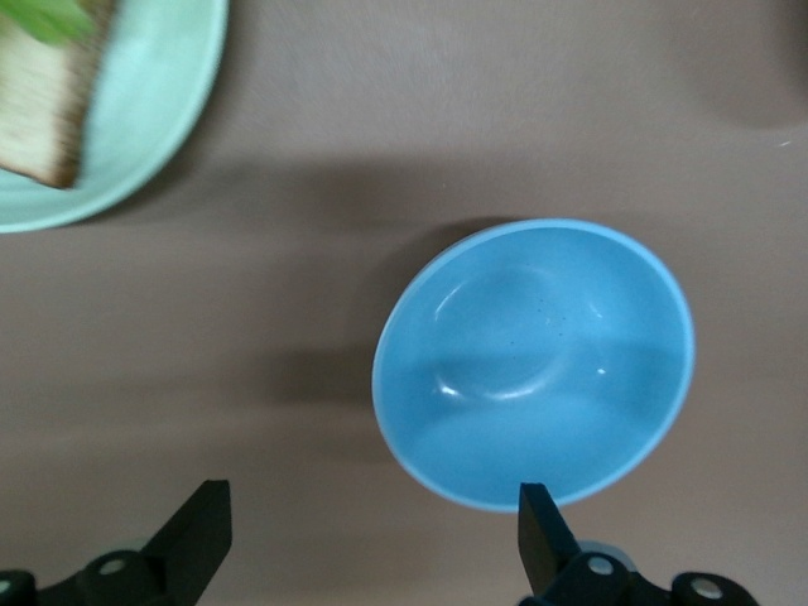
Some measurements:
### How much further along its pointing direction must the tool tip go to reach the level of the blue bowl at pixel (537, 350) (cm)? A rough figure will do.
About 8 cm

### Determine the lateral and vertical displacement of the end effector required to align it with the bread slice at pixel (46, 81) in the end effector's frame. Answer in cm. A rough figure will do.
12 cm left; 14 cm up

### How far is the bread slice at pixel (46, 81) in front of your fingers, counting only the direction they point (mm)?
About 26 mm

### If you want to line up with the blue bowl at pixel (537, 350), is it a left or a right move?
Right

